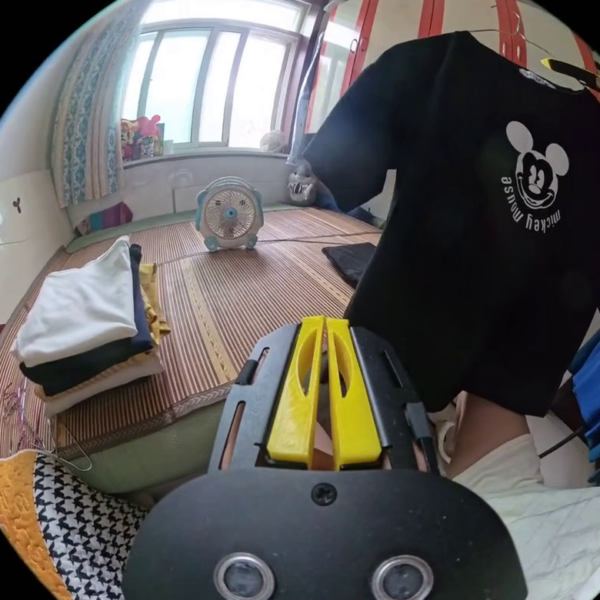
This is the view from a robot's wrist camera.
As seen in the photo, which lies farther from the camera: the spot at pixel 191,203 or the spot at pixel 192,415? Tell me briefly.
My answer is the spot at pixel 191,203.
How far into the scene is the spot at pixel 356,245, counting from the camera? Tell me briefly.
Looks like 1.18m.
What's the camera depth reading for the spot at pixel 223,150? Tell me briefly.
Somewhere near 1.90m.
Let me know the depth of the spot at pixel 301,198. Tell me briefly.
Estimated at 2.24m.
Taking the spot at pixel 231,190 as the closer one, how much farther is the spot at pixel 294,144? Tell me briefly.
Something like 0.85m.
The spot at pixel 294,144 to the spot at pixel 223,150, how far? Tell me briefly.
Best guess: 0.71m.
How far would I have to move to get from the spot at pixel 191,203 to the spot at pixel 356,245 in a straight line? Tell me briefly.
My estimate is 1.73m.
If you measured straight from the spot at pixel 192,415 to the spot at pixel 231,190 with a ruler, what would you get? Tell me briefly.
My estimate is 1.04m.
